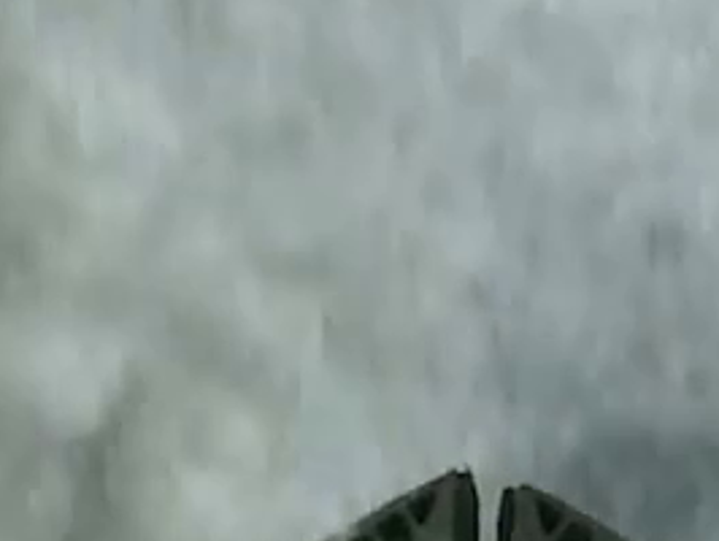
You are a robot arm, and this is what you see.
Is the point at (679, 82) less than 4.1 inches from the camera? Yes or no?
No
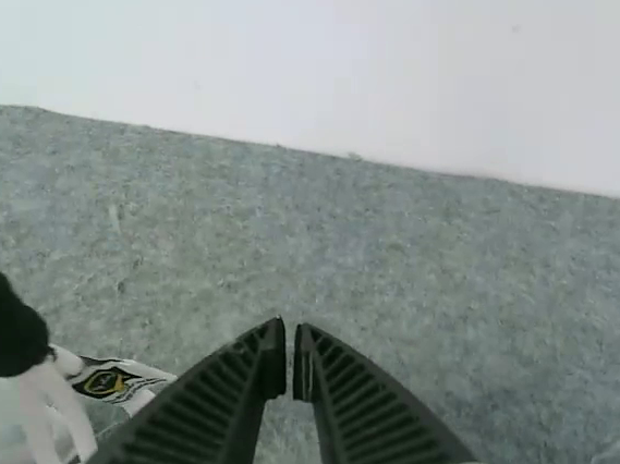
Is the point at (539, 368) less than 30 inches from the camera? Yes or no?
Yes
